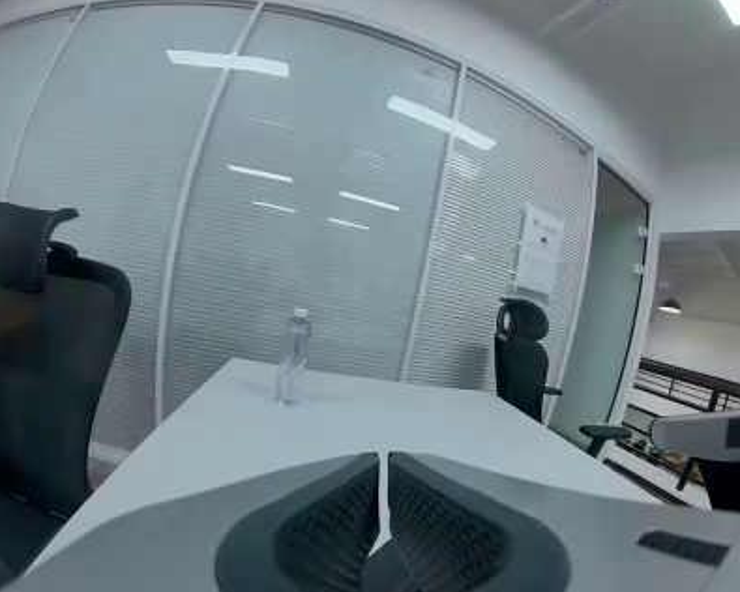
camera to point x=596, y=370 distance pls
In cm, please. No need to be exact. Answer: 175 cm
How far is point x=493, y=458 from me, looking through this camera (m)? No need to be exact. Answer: 0.53 m
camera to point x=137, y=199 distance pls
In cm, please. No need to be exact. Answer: 97 cm
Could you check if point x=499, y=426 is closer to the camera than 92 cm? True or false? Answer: true
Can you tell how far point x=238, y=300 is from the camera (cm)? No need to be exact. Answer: 110 cm
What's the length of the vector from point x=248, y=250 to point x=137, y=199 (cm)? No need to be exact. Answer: 54 cm
